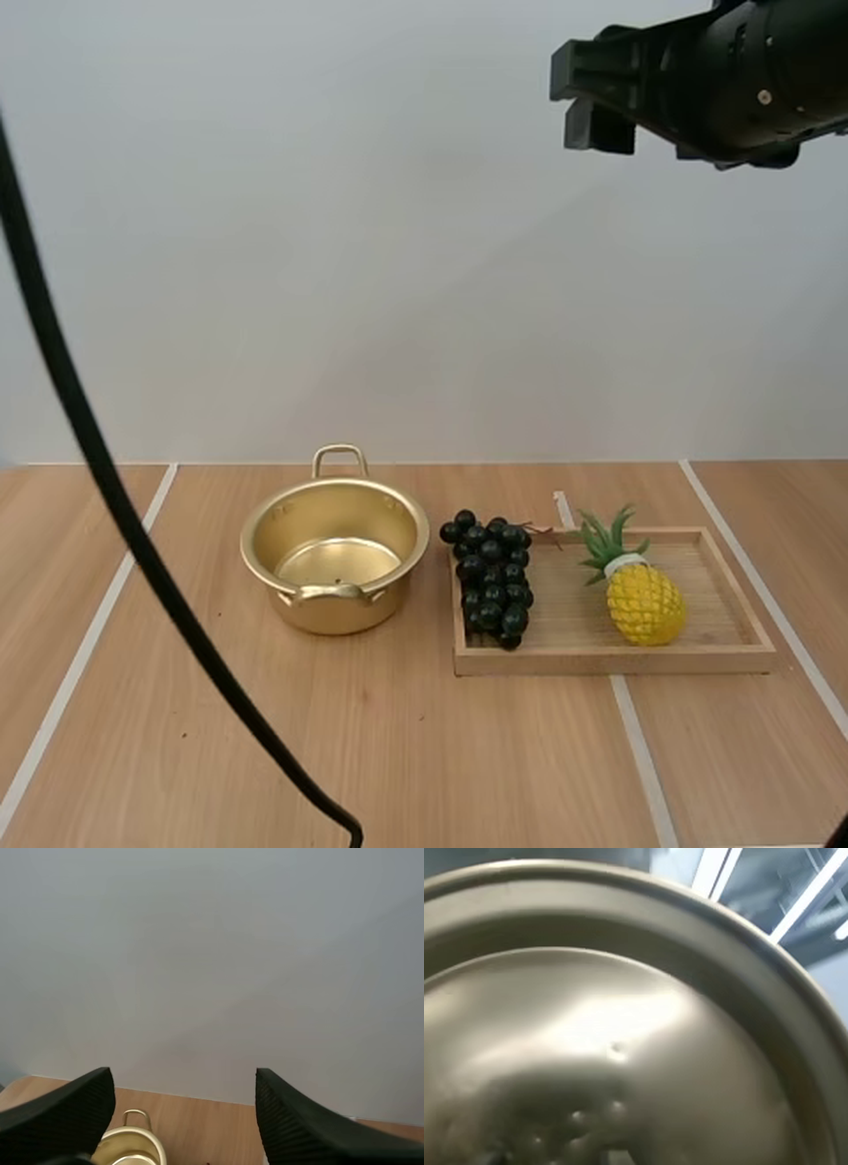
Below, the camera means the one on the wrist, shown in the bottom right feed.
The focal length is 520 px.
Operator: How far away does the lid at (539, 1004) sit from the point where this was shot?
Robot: 14.2cm
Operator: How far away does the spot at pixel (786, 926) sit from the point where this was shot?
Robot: 525.9cm
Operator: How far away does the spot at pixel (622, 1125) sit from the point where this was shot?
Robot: 13.9cm
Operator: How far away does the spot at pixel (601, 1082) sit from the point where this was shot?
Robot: 13.9cm
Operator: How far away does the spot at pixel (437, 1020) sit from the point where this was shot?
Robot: 13.9cm
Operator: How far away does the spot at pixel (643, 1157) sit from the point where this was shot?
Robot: 13.9cm
